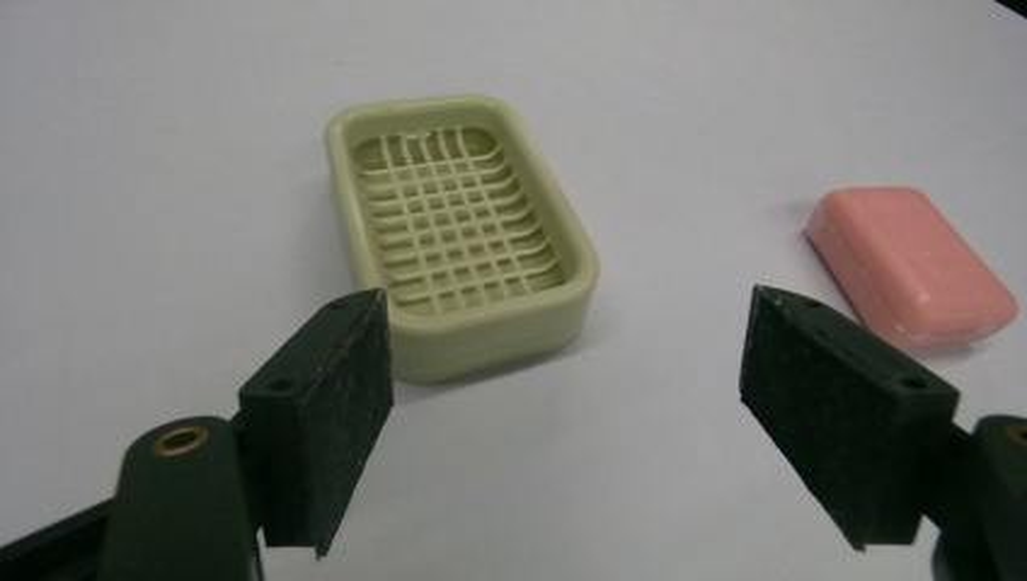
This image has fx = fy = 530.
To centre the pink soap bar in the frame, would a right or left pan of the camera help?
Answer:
right
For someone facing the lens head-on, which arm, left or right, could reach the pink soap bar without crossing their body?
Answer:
left
